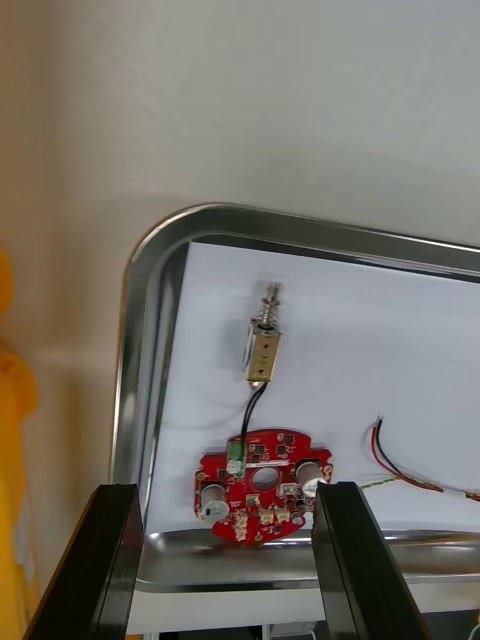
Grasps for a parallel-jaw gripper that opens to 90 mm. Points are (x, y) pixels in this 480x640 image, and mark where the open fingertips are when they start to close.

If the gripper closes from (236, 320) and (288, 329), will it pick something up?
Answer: Yes

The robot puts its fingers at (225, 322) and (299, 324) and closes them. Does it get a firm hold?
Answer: Yes

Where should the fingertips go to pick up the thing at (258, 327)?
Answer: [[227, 326], [295, 332]]

